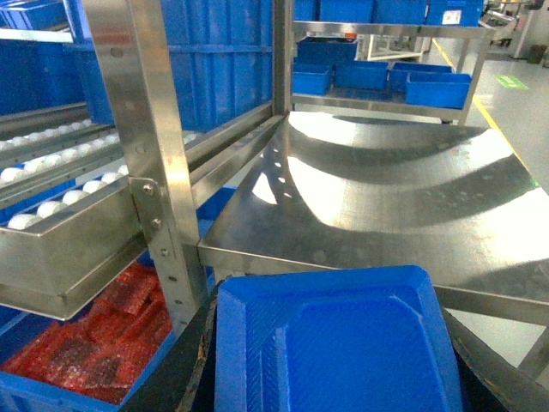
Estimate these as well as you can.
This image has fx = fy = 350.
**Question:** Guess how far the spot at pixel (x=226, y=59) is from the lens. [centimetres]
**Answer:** Around 75.8 cm.

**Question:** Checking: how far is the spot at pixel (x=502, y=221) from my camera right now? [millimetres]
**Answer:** About 558 mm.

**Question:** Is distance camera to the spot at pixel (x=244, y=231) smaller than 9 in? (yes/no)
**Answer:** No.

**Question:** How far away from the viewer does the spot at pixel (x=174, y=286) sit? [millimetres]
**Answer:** Approximately 506 mm.

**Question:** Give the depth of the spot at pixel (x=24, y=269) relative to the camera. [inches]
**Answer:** About 12.9 in from the camera.

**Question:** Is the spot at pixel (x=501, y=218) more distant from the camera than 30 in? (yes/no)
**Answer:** No.

